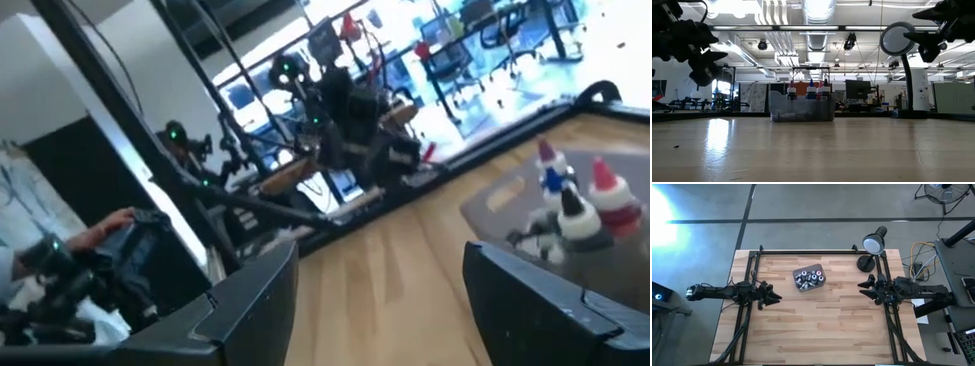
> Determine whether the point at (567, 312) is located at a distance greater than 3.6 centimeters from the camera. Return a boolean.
True
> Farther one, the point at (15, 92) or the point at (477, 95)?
point at (477, 95)
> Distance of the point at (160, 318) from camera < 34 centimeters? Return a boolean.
False
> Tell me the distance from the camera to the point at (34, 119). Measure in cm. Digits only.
301
